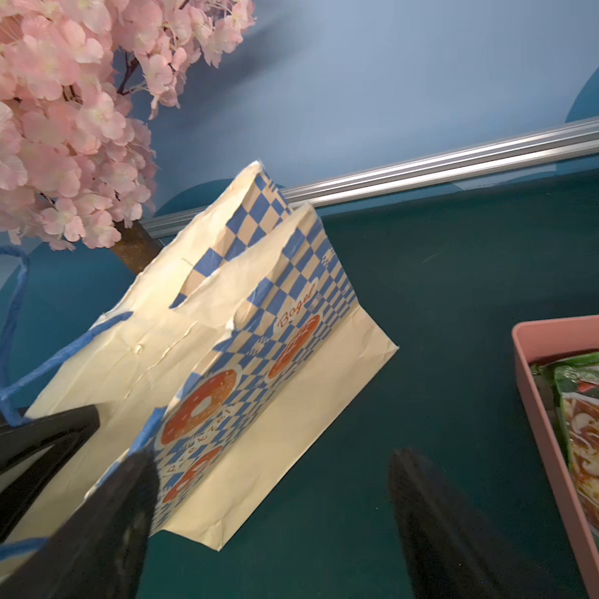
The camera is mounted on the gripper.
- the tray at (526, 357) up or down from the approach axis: Down
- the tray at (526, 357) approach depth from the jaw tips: 21 cm
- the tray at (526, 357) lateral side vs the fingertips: Right
